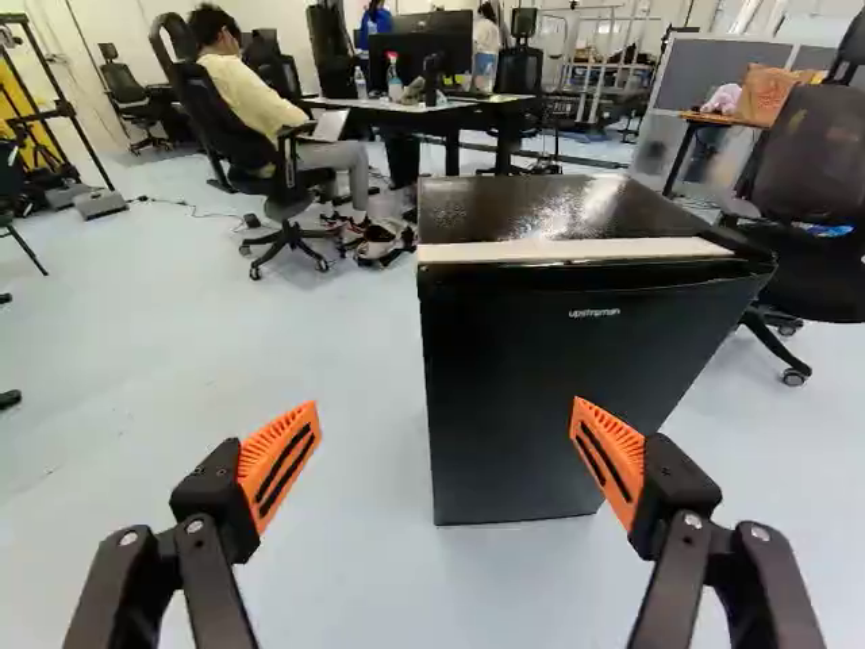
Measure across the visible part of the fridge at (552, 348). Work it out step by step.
Real size: about 45.6 cm
Edge pixels: (424, 352), (721, 345)
Size in the image = sqrt((721 - 424)^2 + (352 - 345)^2) = 297 px
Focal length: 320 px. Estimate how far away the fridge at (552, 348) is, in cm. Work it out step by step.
Distance = focal length * real size / size in the image = 320 * 45.6 / 297 = 49.1 cm
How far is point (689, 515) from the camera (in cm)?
10.7
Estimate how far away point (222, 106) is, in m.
1.43
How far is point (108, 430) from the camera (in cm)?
112.4
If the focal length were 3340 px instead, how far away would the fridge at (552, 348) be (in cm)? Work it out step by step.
Distance = focal length * real size / size in the image = 3340 * 45.6 / 297 = 512.8 cm
